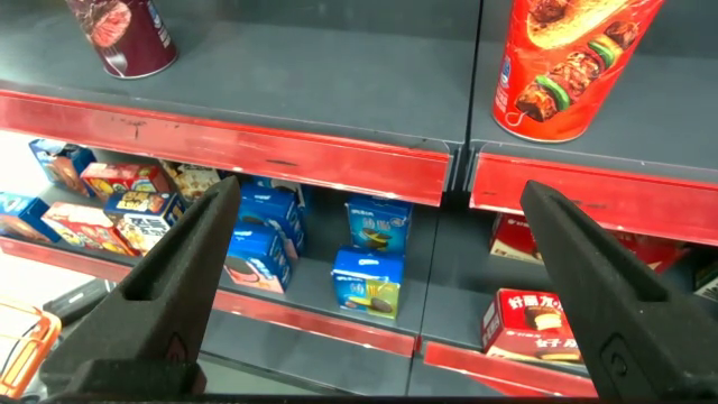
depth at pixel (x=544, y=72) (millimeters) = 219
estimated depth of pixel (x=355, y=88) (millimeters) = 306
depth of pixel (x=320, y=250) (millimeters) = 680
camera depth of pixel (x=62, y=47) (millimeters) = 382
pixel (x=695, y=129) distance from viewpoint (millimeters) = 249
